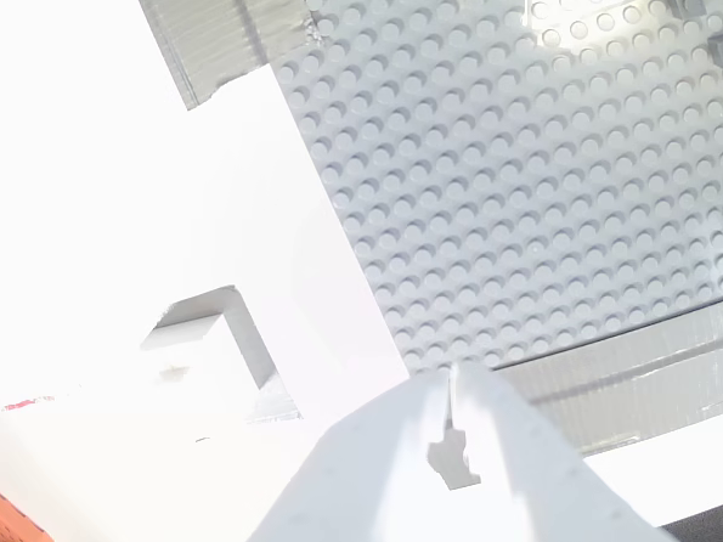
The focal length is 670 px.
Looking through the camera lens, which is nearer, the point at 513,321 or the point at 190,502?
the point at 513,321

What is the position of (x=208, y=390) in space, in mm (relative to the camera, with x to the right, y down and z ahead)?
(-57, 45, 239)

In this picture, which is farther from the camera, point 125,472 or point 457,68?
point 125,472

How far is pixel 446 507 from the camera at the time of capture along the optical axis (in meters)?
0.24

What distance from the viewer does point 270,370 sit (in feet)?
0.75

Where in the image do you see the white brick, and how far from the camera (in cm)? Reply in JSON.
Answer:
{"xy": [199, 339], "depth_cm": 21.2}

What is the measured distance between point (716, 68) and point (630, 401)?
0.11 m

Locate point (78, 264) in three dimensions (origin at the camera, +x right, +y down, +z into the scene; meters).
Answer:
(-0.107, -0.002, 0.227)

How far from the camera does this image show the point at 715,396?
198 millimetres

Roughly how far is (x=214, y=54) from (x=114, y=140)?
4.8cm

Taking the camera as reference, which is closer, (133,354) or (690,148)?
(690,148)

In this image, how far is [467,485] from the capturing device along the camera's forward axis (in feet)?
0.77

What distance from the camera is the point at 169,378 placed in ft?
0.79

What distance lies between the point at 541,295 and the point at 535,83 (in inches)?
2.56

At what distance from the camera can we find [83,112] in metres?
0.20

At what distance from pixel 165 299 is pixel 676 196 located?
171 millimetres

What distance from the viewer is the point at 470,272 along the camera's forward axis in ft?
0.65

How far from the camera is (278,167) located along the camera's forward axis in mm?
196
